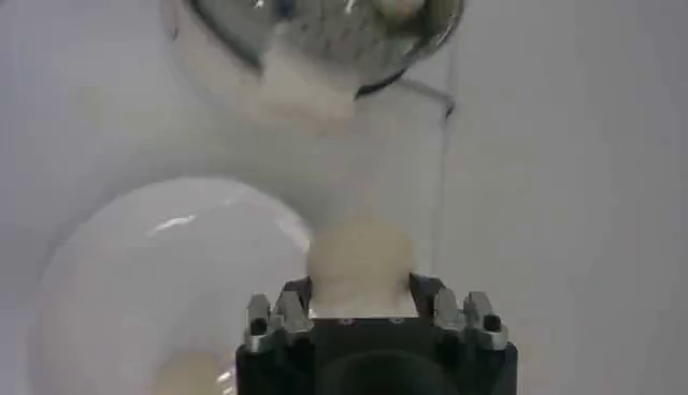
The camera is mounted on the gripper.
* **the surface at column 564, row 214 camera distance:** 739 mm.
* **the surface at column 560, row 303 camera distance:** 700 mm.
* **the surface at column 335, row 205 camera distance:** 506 mm.
* **the surface at column 54, row 141 camera distance:** 361 mm.
